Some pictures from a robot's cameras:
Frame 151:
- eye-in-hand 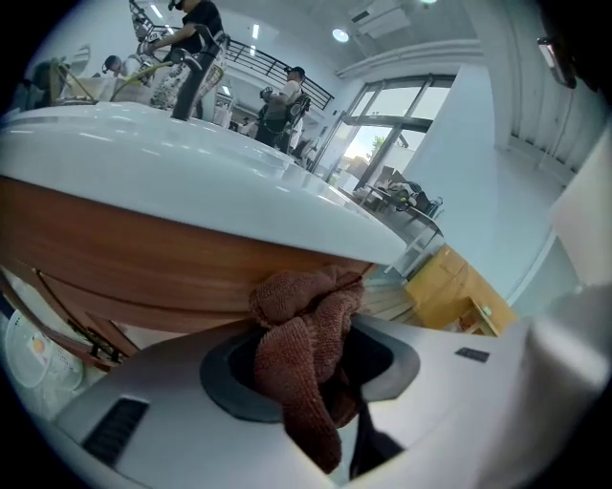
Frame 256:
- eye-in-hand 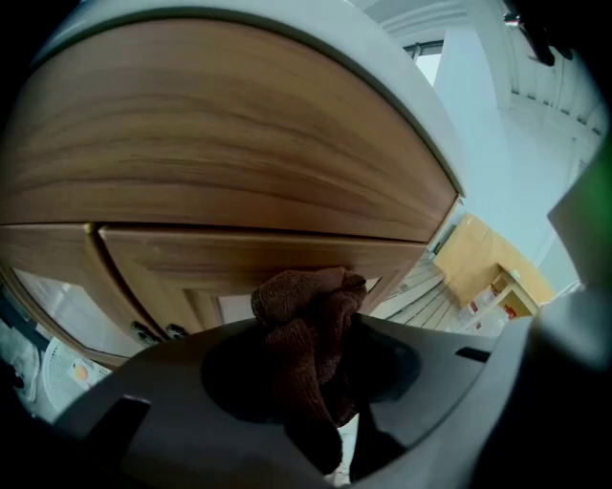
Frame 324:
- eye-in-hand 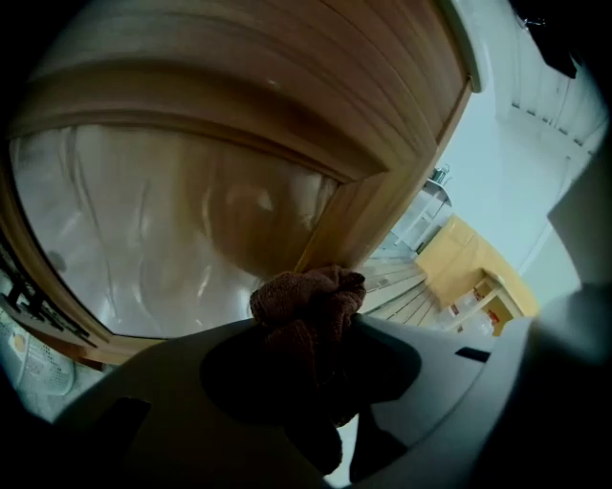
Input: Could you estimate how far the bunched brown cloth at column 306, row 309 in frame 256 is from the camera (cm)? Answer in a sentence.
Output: The depth of the bunched brown cloth at column 306, row 309 in frame 256 is 8.1 cm.
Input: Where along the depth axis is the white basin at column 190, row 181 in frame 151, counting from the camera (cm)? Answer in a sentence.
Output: The white basin at column 190, row 181 in frame 151 lies at roughly 3.7 cm from the camera.
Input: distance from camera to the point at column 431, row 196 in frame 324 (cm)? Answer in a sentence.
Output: The point at column 431, row 196 in frame 324 lies at roughly 133.4 cm from the camera.
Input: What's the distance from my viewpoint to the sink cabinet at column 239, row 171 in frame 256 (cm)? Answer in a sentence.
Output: From the lens, the sink cabinet at column 239, row 171 in frame 256 is about 4.9 cm away.
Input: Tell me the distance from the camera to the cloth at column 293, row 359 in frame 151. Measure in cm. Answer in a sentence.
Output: The camera sees the cloth at column 293, row 359 in frame 151 at a depth of 6.0 cm.
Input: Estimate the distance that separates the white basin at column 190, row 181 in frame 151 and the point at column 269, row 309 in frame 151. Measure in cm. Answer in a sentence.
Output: Measured in 3D, the distance from the white basin at column 190, row 181 in frame 151 to the point at column 269, row 309 in frame 151 is 7.0 cm.
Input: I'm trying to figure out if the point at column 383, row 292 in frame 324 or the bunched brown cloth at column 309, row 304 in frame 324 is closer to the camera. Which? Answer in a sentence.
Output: Looking at the point at column 383, row 292 in frame 324 and the bunched brown cloth at column 309, row 304 in frame 324, the camera sits closer to the bunched brown cloth at column 309, row 304 in frame 324.
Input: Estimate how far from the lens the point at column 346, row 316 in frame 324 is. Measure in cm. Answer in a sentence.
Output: The point at column 346, row 316 in frame 324 sits 9.1 cm from the camera.
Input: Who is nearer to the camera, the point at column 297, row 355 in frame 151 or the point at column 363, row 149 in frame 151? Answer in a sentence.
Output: From the camera's viewpoint, the closer of the point at column 297, row 355 in frame 151 and the point at column 363, row 149 in frame 151 is the point at column 297, row 355 in frame 151.
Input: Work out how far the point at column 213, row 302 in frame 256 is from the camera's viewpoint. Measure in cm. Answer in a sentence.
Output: The distance between the lens and the point at column 213, row 302 in frame 256 is 8.1 cm.
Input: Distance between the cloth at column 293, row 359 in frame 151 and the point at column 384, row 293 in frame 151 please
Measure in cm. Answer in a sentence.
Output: Going straight from the cloth at column 293, row 359 in frame 151 to the point at column 384, row 293 in frame 151 covers 151.5 cm.
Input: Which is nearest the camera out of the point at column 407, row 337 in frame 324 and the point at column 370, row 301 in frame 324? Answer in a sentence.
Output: Of the point at column 407, row 337 in frame 324 and the point at column 370, row 301 in frame 324, the camera is closer to the point at column 407, row 337 in frame 324.
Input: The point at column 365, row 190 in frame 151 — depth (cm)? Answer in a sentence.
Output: The range from the camera to the point at column 365, row 190 in frame 151 is 212.5 cm.
